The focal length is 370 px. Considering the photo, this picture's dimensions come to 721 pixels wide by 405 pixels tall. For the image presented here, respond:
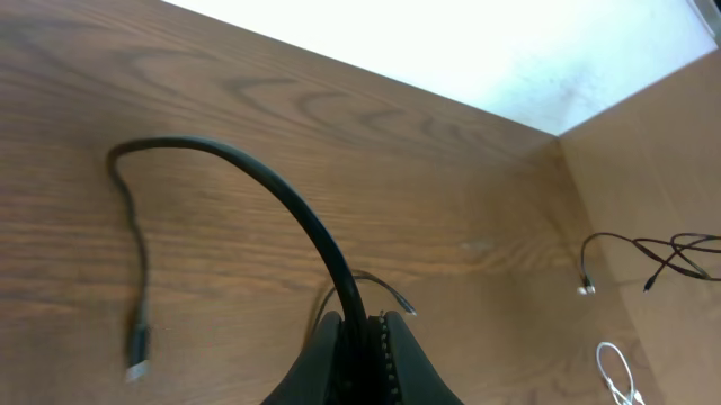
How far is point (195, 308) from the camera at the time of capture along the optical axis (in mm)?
324

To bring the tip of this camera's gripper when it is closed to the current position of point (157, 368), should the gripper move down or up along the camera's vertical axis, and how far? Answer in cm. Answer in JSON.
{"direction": "down", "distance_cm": 10.0}

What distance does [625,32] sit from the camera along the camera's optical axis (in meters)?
0.654

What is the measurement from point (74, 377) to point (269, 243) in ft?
0.616

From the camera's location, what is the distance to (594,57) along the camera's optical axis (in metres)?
0.707

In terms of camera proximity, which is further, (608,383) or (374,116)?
(608,383)

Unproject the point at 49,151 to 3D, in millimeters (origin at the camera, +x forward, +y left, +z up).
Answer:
(304, 264, 43)

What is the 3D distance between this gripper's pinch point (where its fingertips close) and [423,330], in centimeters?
40.2

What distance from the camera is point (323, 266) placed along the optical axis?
0.418 metres

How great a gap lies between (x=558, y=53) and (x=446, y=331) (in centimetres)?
54.6

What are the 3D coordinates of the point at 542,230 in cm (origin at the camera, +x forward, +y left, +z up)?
(75.6, -37.0, -5.7)

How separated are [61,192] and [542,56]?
0.741 meters

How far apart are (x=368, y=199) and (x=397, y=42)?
0.259 meters

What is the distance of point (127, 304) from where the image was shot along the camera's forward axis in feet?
0.973

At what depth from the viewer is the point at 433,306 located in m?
0.494

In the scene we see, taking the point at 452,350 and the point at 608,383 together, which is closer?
the point at 452,350

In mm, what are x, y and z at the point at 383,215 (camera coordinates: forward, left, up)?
(505, -28, -17)

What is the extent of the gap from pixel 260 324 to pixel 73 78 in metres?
0.290

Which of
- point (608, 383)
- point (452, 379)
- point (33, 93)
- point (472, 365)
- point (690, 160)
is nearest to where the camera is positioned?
point (33, 93)

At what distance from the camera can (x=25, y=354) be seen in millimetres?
252

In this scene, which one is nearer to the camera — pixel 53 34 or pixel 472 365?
pixel 53 34

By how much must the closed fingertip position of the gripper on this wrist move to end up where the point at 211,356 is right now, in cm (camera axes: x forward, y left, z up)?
(22.2, 13.2, -10.0)

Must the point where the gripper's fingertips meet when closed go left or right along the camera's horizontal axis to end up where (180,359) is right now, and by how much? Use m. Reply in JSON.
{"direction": "left", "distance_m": 0.152}

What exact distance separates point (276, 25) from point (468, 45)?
0.313m

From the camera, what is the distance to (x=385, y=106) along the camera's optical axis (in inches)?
23.72

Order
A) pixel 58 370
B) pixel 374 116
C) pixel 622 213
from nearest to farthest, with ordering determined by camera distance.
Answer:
pixel 58 370 < pixel 374 116 < pixel 622 213

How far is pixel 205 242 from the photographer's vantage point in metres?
0.351
